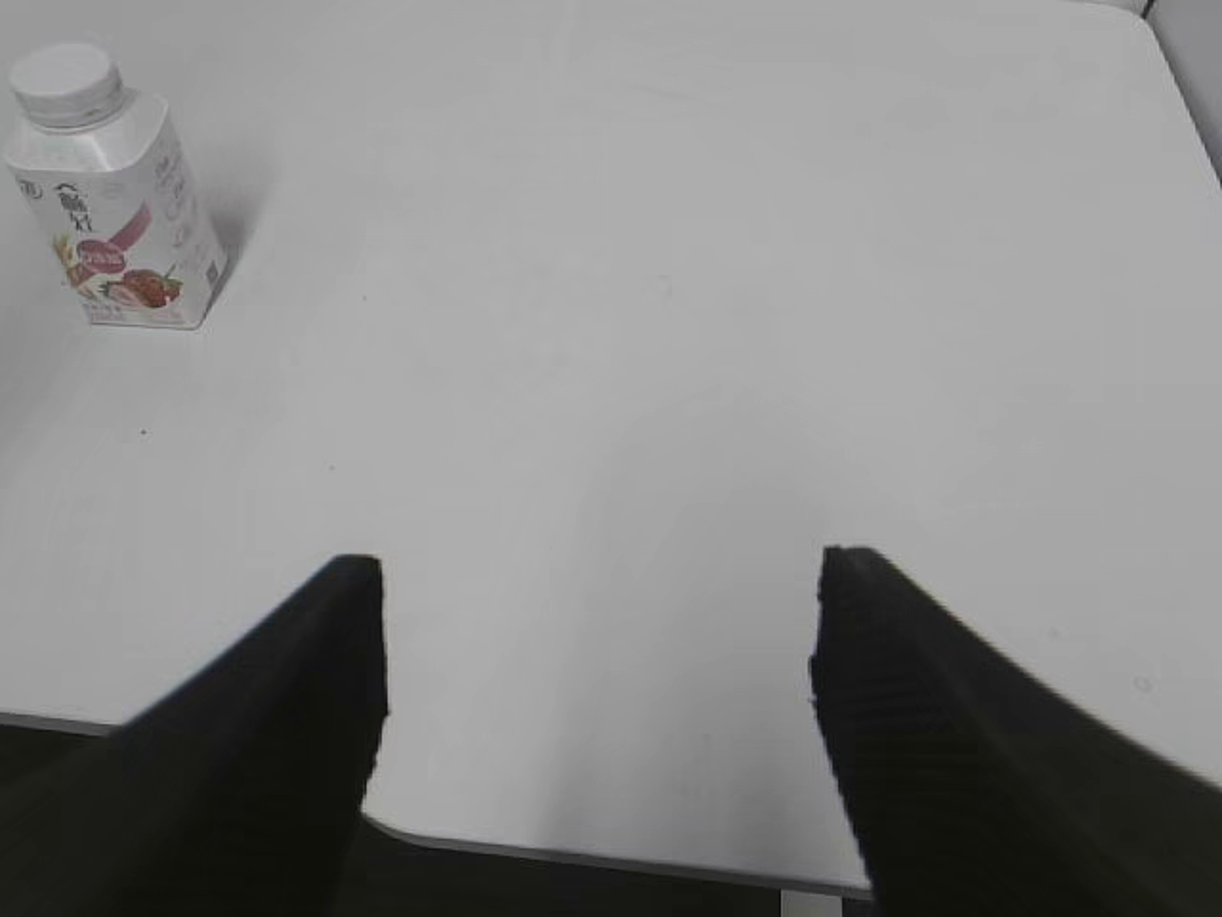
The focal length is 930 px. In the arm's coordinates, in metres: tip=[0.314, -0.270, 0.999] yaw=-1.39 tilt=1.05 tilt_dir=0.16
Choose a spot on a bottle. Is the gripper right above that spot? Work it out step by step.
Bottle: at (96, 153)
Going straight down, the gripper lands: below the image
Error right in the image ~ -0.195 m
Error up in the image ~ 0.263 m
Image right, in the arm's axes = (cos(yaw), sin(yaw)) = (cos(-1.39), sin(-1.39)) = (0.180, -0.984)
Image up, in the arm's axes = (-sin(yaw), cos(yaw)) = (0.984, 0.180)
Move = error right * image right + error up * image up = -0.195 * (0.180, -0.984) + 0.263 * (0.984, 0.180) = (0.224, 0.239) m
Goal = tip + move = (0.314, -0.270) + (0.224, 0.239) = (0.538, -0.031) m
Length of the move = sqrt(0.224**2 + 0.239**2) = 0.328 m
Lined up (within 0.02 m)? 0.328 >= 0.02, so no
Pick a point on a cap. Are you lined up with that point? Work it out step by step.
Cap: at (65, 85)
Going straight down, the gripper lands: below the image
Error right in the image ~ -0.202 m
Error up in the image ~ 0.276 m
Image right, in the arm's axes = (cos(yaw), sin(yaw)) = (cos(-1.39), sin(-1.39)) = (0.180, -0.984)
Image up, in the arm's axes = (-sin(yaw), cos(yaw)) = (0.984, 0.180)
Move = error right * image right + error up * image up = -0.202 * (0.180, -0.984) + 0.276 * (0.984, 0.180) = (0.235, 0.248) m
Goal = tip + move = (0.314, -0.270) + (0.235, 0.248) = (0.549, -0.022) m
Length of the move = sqrt(0.235**2 + 0.248**2) = 0.342 m
Lined up (within 0.02 m)? 0.342 >= 0.02, so no
